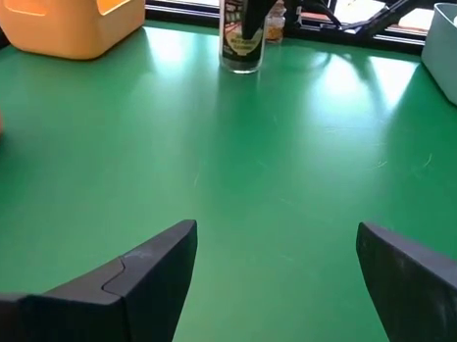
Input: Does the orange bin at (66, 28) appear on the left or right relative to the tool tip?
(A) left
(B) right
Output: (A)
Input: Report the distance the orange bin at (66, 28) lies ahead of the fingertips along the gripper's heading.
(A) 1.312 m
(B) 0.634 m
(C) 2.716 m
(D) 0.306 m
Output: (D)
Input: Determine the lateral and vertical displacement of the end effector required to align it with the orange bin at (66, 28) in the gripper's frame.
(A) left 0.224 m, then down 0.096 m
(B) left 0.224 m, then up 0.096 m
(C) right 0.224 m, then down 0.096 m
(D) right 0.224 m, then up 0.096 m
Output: (B)
